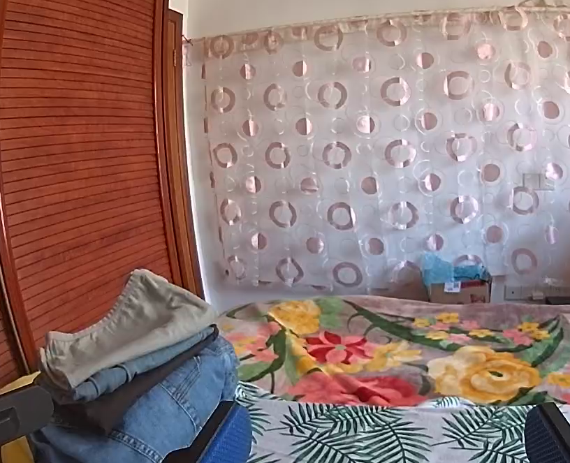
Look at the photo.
Question: Estimate the camera's range to the point at x=517, y=380.
Answer: The distance between the camera and the point at x=517, y=380 comes out to 0.943 m.

Question: I need to know if the point at x=379, y=440 is closer than 0.23 m to the camera.
Answer: No

Question: What's the distance between the point at x=282, y=195 and the point at x=517, y=380?
Answer: In the real scene, the point at x=282, y=195 and the point at x=517, y=380 are separated by 1.675 m, point to point.

Question: Is the point at x=478, y=383 further back in the scene than the point at x=327, y=269?
Answer: No

Question: From the camera's point of view, is the point at x=99, y=332 or the point at x=256, y=210 farther away?
Answer: Between the point at x=256, y=210 and the point at x=99, y=332, the object deeper in the scene is the point at x=256, y=210.

